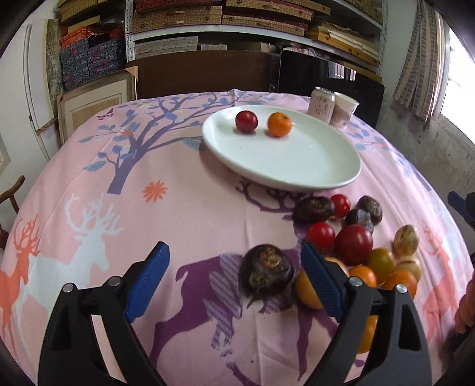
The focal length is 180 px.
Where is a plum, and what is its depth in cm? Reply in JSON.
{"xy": [246, 121], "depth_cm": 28.7}
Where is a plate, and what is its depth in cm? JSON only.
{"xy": [297, 166], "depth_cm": 25.2}
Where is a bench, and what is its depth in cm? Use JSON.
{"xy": [178, 214], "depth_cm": 18.7}
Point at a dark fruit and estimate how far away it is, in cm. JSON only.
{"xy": [266, 274], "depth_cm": 12.8}
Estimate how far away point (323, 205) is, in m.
0.169
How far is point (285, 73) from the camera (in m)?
0.896
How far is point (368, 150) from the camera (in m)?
0.330
